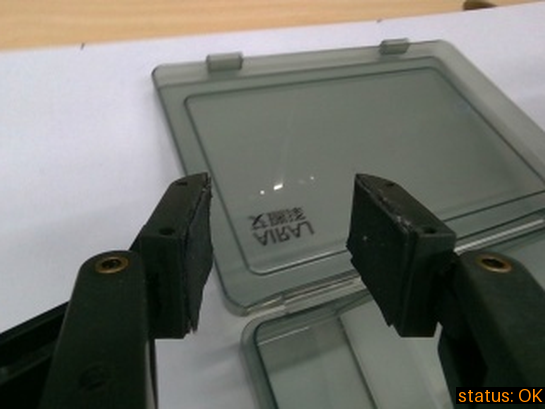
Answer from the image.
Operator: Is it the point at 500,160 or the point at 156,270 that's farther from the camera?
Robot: point at 500,160
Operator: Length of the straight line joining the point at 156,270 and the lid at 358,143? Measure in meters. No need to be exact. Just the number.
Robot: 0.16
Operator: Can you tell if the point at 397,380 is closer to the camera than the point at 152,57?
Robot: Yes.
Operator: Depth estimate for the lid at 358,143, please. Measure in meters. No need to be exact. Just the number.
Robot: 0.21
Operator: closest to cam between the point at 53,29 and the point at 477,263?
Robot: point at 477,263
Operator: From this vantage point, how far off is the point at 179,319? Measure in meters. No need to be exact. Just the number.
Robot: 0.08
